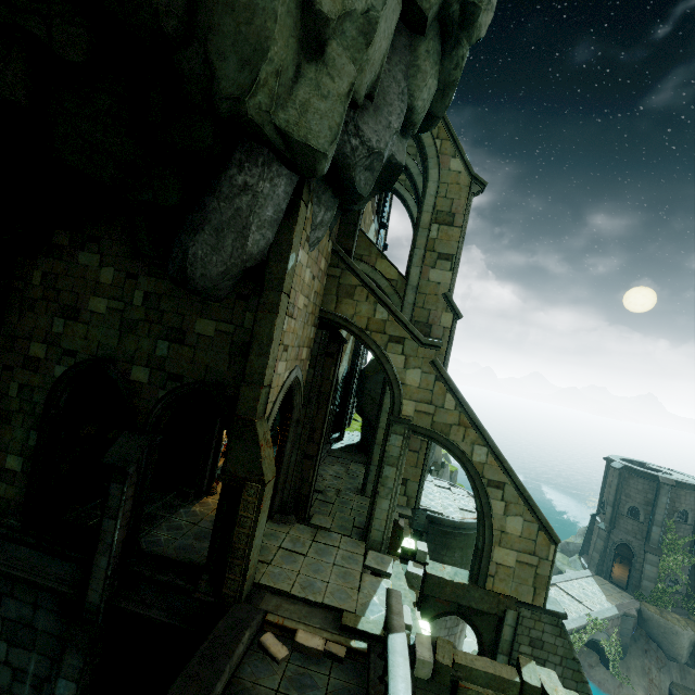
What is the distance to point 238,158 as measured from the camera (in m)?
7.81

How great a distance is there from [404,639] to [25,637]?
34.6 feet

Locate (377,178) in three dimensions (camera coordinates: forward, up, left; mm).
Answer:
(11094, 5391, -953)

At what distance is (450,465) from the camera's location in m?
30.1

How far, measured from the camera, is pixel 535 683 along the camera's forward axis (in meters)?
7.77

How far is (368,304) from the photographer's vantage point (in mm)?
12562

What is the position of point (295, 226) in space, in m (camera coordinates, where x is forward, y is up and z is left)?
(8.80, 3.07, 1.31)

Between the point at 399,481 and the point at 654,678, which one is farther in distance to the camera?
the point at 654,678

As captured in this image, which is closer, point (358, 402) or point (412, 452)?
point (412, 452)

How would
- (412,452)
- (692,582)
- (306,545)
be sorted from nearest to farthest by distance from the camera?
1. (306,545)
2. (412,452)
3. (692,582)

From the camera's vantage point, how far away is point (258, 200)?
8.11 m

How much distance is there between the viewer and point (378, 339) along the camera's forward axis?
12477 millimetres

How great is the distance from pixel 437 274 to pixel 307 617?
45.4ft

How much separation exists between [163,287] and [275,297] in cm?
318

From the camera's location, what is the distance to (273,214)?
856cm

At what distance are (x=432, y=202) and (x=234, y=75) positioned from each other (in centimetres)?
1146

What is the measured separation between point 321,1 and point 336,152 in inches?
107

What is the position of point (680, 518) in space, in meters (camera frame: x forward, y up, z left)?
(30.28, -14.90, -29.00)

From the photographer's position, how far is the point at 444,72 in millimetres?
10570

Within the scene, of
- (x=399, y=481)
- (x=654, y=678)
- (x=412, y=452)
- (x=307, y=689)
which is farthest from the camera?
(x=654, y=678)

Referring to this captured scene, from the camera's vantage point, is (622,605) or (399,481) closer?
(399,481)

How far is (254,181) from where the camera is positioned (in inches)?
313

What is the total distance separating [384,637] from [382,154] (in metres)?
12.0
